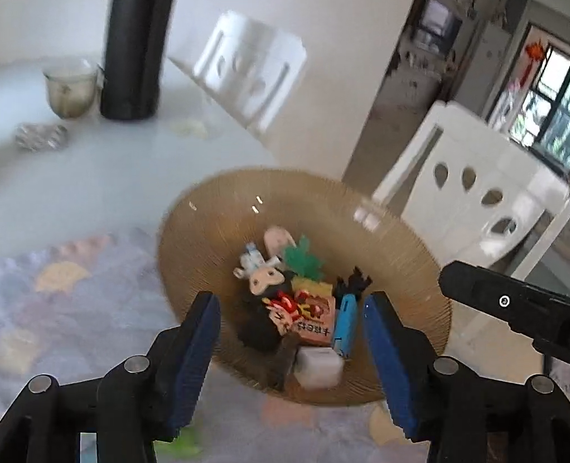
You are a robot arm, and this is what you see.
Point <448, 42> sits 376.3 centimeters from the camera.
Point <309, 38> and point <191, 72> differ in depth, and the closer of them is point <191, 72>.
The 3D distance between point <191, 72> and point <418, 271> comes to 86.7 centimeters.
